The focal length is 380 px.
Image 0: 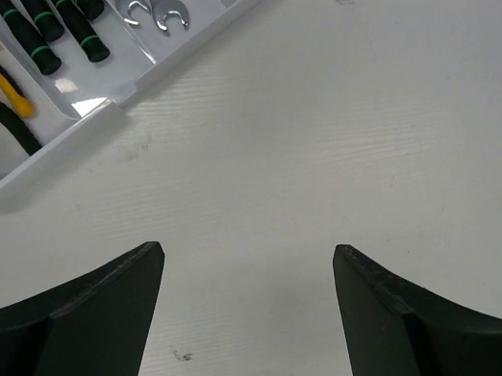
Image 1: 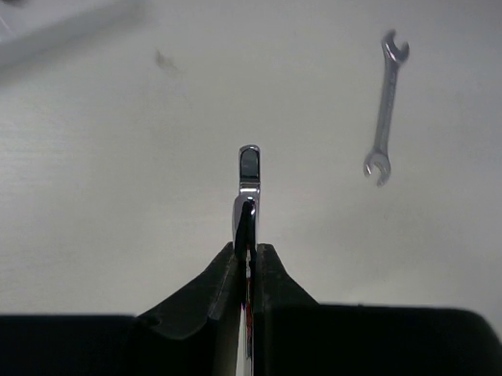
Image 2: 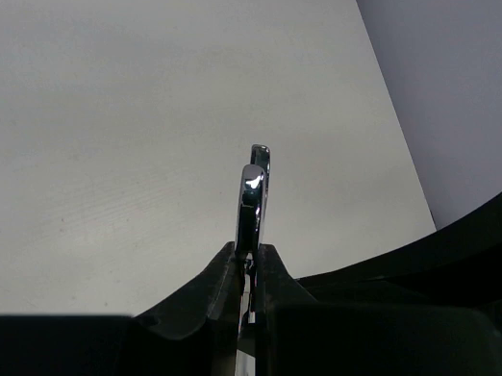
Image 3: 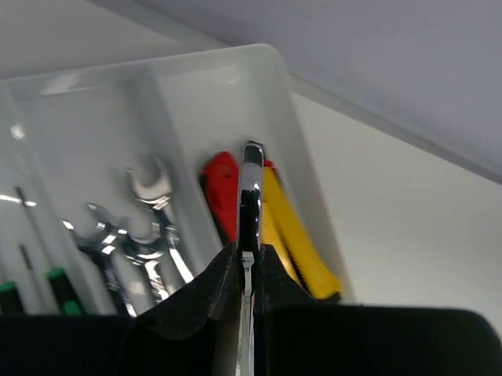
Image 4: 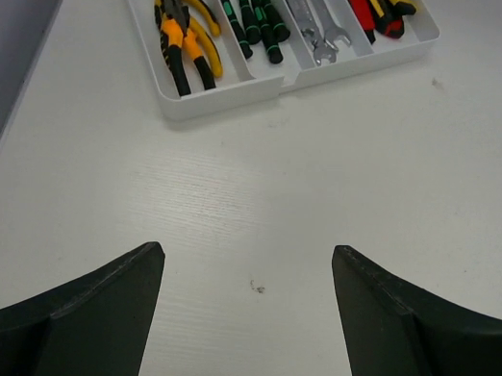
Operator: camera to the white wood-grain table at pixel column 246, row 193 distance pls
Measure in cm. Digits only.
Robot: 40.5
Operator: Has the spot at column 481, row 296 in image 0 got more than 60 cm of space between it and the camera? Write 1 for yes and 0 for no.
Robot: 0
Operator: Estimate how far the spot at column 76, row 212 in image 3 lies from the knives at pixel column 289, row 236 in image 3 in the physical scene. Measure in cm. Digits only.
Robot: 14.7
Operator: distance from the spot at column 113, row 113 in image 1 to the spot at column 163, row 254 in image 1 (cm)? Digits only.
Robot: 11.4
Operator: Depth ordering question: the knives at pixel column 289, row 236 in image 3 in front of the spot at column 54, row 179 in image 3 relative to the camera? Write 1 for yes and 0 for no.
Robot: 0
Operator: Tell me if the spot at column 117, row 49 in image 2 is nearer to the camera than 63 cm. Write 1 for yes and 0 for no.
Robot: 1
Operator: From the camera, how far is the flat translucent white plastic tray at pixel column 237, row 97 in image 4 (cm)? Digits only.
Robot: 41.8
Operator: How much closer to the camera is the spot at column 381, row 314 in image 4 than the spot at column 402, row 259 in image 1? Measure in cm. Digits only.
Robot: 32.0
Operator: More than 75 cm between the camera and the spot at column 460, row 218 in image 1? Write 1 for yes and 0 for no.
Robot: 0
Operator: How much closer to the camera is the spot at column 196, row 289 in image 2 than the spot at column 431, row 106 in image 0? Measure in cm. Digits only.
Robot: 26.2
